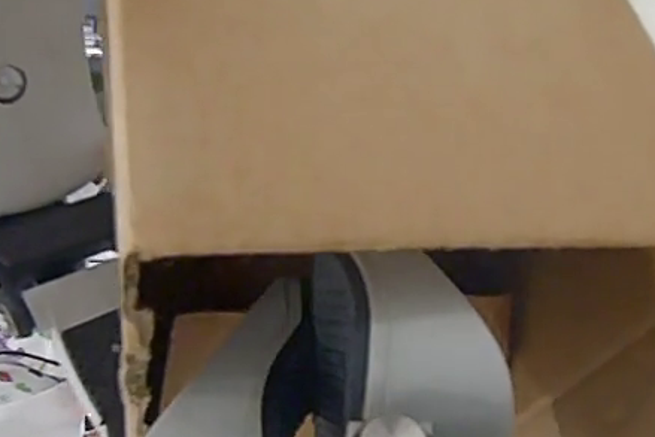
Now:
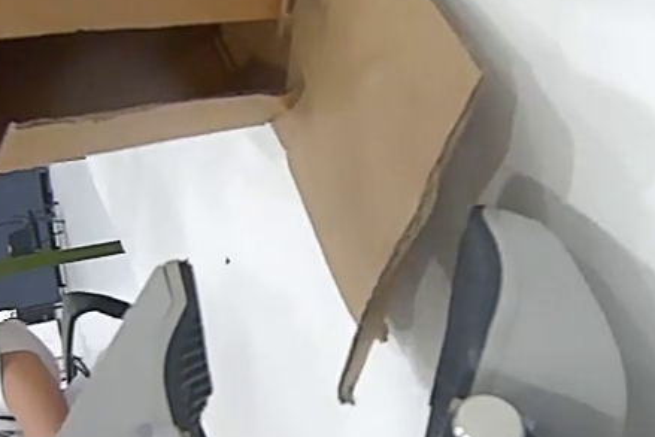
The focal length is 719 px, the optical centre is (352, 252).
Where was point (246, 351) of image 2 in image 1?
out of view
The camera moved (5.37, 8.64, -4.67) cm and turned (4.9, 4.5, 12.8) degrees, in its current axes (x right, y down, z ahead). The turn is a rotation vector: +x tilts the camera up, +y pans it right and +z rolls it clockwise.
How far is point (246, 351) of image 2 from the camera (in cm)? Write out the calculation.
Same point in image 1: out of view, so can't triangulate
Depth by eye ≈ 30.0 cm
